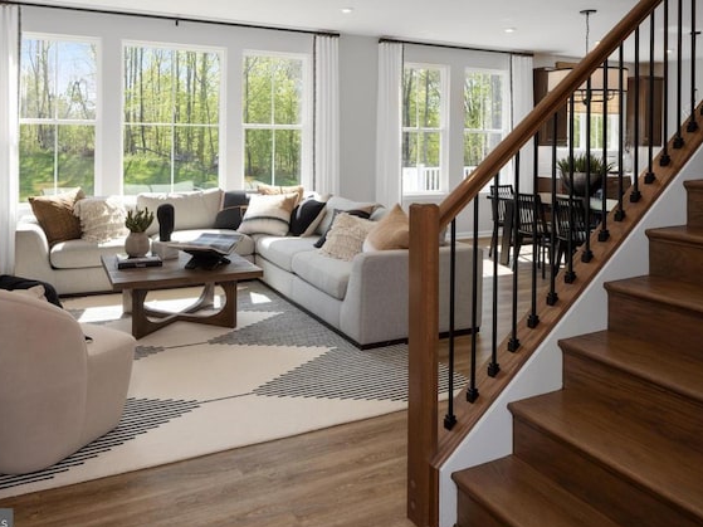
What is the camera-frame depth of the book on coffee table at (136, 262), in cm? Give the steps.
Edge pixels: (116, 261), (163, 261)
Real size parallel to the image plane ≈ 33.6 cm
Size in pixels = 163 - 116 = 47 px
Focal length ≈ 650 px
Depth = focal length × real size / size in pixels = 650 × 33.6 / 47 = 464.7 cm
